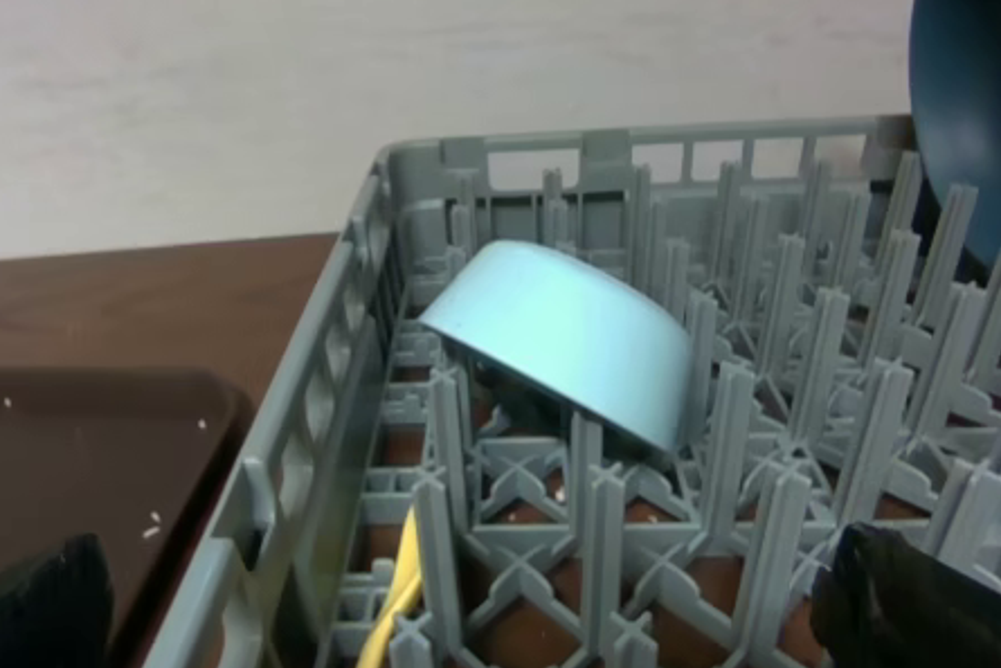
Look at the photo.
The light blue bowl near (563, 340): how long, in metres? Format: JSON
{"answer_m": 0.097}
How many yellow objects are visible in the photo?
There is one yellow object visible.
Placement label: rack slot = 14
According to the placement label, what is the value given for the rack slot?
The value given for the rack slot is 14.
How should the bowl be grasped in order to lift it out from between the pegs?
Gently, by its rim.
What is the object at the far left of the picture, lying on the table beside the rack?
It is a dark brown tray.
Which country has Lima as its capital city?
Lima is the capital city of Peru.
